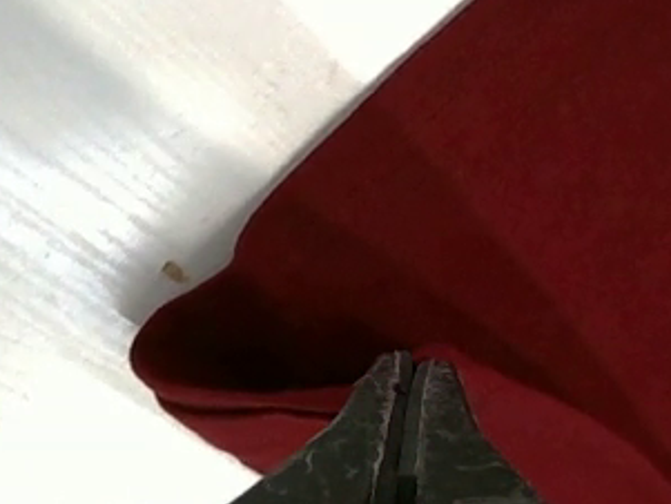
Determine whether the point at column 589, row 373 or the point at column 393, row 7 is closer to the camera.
Looks like the point at column 393, row 7.

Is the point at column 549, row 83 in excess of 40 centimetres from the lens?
No

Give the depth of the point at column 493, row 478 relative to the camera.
I'd say 9.0 centimetres.

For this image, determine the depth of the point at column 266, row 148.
Estimated at 19.5 centimetres.

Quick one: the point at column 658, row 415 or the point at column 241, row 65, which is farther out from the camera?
The point at column 658, row 415 is further away.

